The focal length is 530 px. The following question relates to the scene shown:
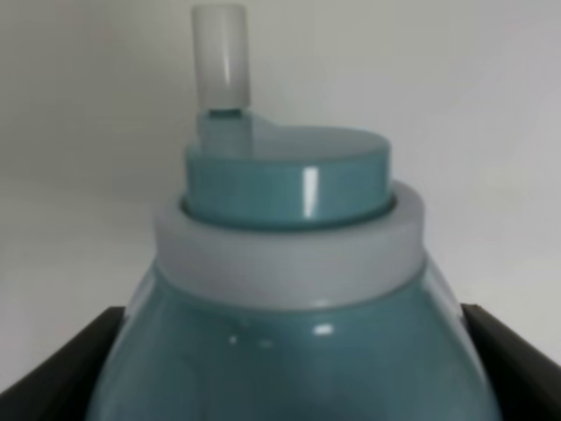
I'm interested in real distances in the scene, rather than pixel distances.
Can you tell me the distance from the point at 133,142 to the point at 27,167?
0.167 ft

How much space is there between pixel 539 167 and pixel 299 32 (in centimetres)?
12.8

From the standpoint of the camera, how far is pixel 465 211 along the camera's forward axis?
0.251 metres

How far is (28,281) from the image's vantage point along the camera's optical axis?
0.256 m

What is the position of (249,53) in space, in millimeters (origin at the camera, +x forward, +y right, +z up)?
(243, -13, 74)

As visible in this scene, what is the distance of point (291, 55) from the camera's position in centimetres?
24.3

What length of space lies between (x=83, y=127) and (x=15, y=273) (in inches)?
3.06

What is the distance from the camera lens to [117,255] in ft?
0.835

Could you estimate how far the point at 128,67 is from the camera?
0.800 ft

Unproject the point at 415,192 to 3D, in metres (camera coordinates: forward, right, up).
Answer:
(0.250, 0.065, 0.010)

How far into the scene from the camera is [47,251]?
254 millimetres

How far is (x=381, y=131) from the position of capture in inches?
9.72

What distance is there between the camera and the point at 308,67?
243 mm

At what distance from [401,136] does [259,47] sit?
3.05 inches

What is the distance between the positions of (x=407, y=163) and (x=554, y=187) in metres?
0.069

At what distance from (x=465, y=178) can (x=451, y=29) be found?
0.223 feet

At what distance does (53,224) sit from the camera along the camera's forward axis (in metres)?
0.253

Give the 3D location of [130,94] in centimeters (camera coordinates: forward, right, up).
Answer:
(24.5, -6.8, 5.5)
